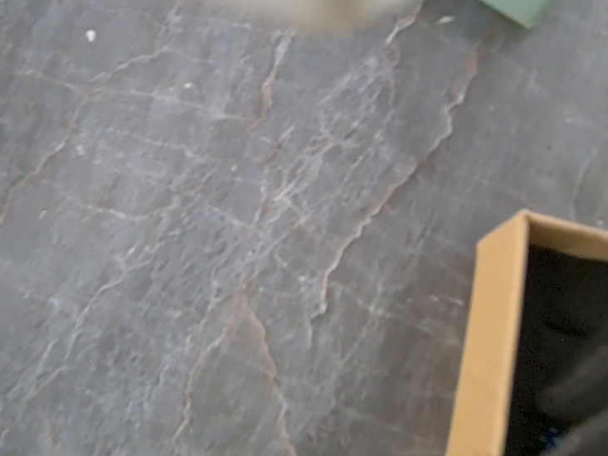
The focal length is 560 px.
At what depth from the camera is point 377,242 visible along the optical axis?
12.8cm

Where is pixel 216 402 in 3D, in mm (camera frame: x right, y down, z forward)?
(-19, 35, 120)

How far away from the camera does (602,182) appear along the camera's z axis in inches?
5.21

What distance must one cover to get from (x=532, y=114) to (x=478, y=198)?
0.079 ft

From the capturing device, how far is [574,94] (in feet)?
0.45

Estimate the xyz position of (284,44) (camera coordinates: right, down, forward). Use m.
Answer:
(-0.005, -0.043, 0.137)

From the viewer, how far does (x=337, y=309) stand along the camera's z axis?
12.5cm

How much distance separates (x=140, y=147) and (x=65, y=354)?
47mm

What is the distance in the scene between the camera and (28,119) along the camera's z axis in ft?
0.43

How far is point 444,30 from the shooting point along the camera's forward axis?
13.9 cm

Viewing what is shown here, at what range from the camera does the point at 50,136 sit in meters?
0.13

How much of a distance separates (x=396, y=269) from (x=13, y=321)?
0.284 ft

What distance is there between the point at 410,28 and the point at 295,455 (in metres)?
0.10

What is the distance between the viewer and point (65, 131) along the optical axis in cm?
13.1

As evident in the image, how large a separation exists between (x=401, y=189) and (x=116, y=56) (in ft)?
0.25

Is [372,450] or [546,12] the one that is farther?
[546,12]

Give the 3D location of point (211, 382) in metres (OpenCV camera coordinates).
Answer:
(-0.020, 0.031, 0.121)

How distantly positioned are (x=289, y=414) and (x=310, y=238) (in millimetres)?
36

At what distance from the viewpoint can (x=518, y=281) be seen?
10.3 centimetres

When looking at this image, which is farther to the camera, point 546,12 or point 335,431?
point 546,12
